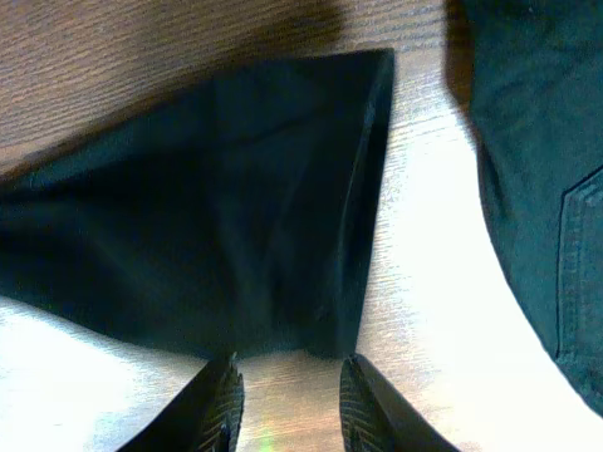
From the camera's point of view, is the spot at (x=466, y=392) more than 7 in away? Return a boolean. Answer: true
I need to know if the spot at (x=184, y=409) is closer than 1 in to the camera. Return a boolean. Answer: false
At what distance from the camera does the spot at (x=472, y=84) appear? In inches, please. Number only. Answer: 7.0
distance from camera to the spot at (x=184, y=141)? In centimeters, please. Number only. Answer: 20.0
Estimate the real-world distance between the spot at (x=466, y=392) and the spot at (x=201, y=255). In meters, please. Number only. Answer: 0.211
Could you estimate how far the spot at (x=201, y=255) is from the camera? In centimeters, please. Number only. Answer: 22.8
